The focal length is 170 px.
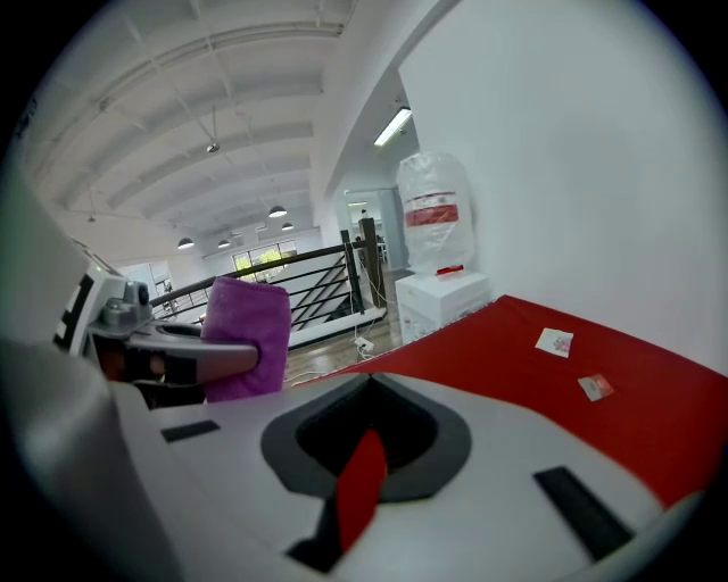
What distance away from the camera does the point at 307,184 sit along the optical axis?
442.2cm

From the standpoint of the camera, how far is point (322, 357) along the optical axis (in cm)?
170.4

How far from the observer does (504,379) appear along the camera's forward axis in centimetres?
27.1

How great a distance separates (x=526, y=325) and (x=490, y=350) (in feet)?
0.555

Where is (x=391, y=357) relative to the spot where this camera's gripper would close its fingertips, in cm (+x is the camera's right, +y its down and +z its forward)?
(7.0, 12.5, 31.8)

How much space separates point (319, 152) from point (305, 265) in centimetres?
230.7

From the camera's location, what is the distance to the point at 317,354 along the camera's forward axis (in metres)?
1.774

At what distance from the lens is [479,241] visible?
63.6 cm

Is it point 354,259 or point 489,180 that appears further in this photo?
point 354,259

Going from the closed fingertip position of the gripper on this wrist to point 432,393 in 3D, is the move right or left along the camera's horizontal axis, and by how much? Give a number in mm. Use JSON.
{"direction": "right", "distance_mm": 39}

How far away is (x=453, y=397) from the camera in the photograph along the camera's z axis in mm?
69

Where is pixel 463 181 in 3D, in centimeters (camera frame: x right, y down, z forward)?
(33.8, -37.9, 50.0)

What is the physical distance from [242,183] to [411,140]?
429.3 centimetres

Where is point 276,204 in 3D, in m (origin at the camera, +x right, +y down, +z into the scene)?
(-2.692, -2.524, 4.459)

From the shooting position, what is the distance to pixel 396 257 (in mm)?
4742

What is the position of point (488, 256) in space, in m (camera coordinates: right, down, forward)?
(0.496, -0.133, 0.613)

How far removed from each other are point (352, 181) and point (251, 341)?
4.411 m

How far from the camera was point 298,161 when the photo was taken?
11.871ft

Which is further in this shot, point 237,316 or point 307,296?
point 307,296

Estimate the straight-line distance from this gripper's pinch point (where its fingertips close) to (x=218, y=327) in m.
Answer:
0.120

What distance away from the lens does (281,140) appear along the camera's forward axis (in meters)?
2.812

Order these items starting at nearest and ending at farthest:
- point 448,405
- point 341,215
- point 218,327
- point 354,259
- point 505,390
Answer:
point 448,405, point 218,327, point 505,390, point 354,259, point 341,215

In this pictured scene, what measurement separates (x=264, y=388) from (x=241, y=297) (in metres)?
0.085

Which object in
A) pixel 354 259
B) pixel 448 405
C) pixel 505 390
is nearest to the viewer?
pixel 448 405

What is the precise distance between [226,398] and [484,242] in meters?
0.839

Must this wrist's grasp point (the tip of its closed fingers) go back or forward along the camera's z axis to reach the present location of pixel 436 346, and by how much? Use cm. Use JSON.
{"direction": "forward", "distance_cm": 32.1}

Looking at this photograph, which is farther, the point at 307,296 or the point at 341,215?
the point at 341,215
